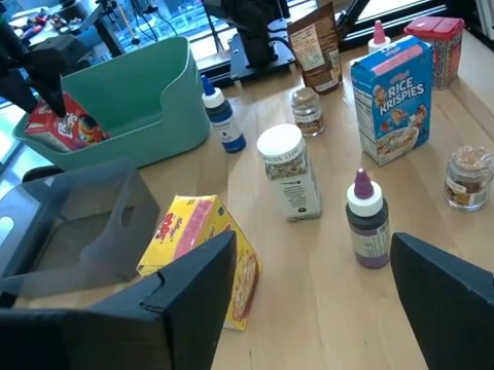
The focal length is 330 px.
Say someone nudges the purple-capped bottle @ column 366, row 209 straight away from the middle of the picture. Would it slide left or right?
Right.

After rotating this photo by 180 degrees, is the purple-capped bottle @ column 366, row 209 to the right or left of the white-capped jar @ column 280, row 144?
Left.

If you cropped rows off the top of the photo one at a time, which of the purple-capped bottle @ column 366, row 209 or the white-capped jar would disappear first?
The white-capped jar.

